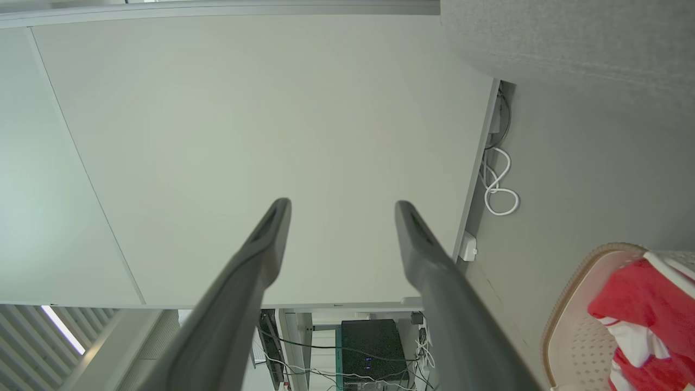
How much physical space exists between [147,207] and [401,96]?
32.46 inches

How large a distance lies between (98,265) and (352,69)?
1087 mm

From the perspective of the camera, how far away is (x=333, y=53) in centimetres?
64.1

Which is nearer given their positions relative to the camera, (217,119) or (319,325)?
(217,119)

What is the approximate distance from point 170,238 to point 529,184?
1087 millimetres

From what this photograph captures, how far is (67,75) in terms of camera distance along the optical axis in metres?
0.62

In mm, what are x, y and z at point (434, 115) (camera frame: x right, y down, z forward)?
(245, -215, 725)

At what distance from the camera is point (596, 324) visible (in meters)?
0.41

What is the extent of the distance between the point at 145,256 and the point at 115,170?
319mm

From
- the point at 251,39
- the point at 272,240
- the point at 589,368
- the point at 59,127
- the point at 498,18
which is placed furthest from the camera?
the point at 59,127

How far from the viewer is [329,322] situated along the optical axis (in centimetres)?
238.6

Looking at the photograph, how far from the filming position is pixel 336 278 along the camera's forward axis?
0.99 m

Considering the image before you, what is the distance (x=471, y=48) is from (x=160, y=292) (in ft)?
3.97

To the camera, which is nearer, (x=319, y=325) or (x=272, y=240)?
(x=272, y=240)

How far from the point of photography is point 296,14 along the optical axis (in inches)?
23.59

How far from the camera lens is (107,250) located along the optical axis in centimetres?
88.2

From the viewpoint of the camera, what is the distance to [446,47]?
0.64 meters

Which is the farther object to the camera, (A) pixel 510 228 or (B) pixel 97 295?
(B) pixel 97 295

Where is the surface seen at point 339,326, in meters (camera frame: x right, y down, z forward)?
(-0.043, 1.159, 2.313)

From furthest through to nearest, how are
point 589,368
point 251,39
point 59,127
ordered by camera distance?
point 59,127
point 251,39
point 589,368

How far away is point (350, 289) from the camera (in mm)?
1025

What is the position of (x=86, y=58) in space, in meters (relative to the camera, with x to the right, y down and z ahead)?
(-0.626, -0.329, 0.611)

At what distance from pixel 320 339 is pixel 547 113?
7.717 ft
